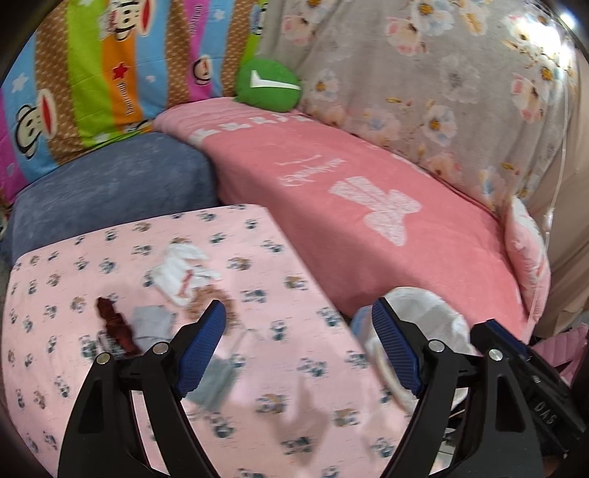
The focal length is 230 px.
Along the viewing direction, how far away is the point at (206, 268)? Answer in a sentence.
The range from the camera to the point at (206, 268) is 339 millimetres.
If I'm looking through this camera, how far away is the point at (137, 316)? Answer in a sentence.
The range from the camera to the point at (137, 316) is 218 millimetres.
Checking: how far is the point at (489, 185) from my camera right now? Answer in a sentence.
Looking through the camera, the point at (489, 185) is about 700 millimetres away.
